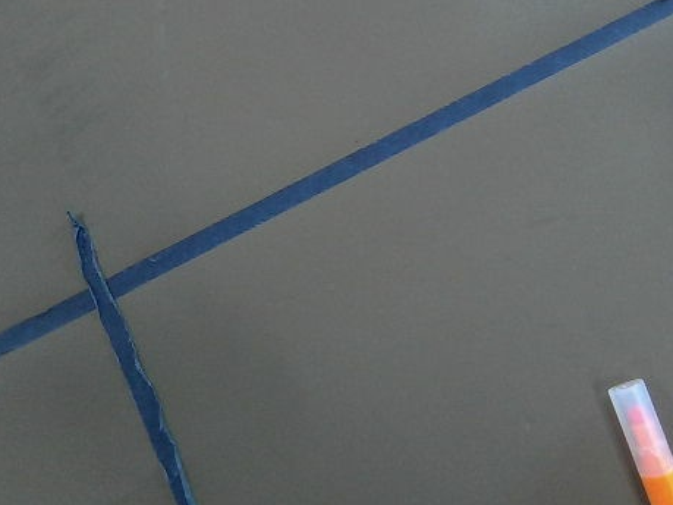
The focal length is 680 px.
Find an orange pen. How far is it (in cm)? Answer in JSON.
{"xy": [656, 458], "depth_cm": 28.7}
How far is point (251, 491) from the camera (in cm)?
28.8
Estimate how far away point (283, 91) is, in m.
0.32
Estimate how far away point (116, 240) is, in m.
0.31
